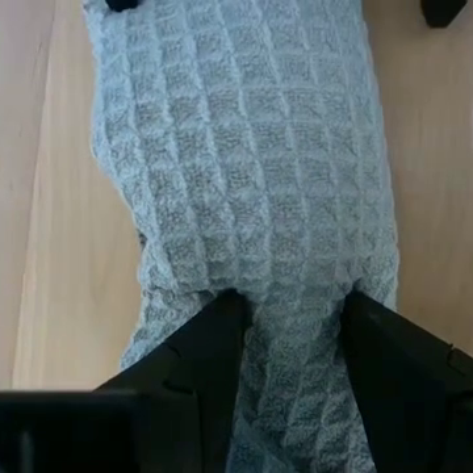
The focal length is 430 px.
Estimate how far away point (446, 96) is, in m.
0.105
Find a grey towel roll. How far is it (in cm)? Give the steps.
Position in the image: (289, 309)
Edge pixels: (141, 242), (396, 224)
Apparent size = sqrt((396 - 141)^2 + (242 - 224)^2) = 256 px
Actual size ≈ 6.1 cm
Depth = focal length * actual size / apparent size = 430 * 6.1 / 256 = 10.2 cm
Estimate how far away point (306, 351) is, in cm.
9.6
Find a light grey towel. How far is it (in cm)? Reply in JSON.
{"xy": [250, 158], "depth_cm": 9.1}
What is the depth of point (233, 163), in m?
0.091
